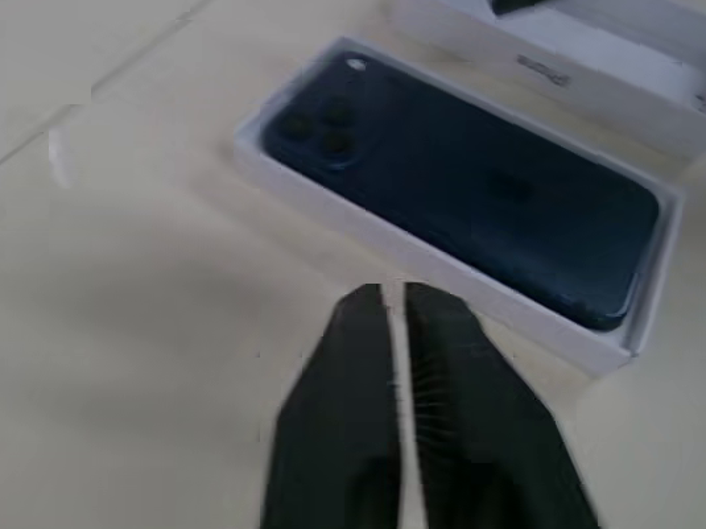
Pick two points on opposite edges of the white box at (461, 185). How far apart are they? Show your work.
Actual size ≈ 18.1 cm
Endpoints: (284, 86), (658, 295)
Size in pixels = √((658 − 284)² + (295 − 86)²) = 428 px
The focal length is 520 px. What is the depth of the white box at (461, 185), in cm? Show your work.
Distance = focal length × actual size / size in pixels = 520 × 18.1 / 428 = 22.0 cm
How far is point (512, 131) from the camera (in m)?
0.231
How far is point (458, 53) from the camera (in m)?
0.288
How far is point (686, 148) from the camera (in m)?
0.268
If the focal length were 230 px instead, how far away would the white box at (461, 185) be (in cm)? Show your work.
Distance = focal length × actual size / size in pixels = 230 × 18.1 / 428 = 9.7 cm
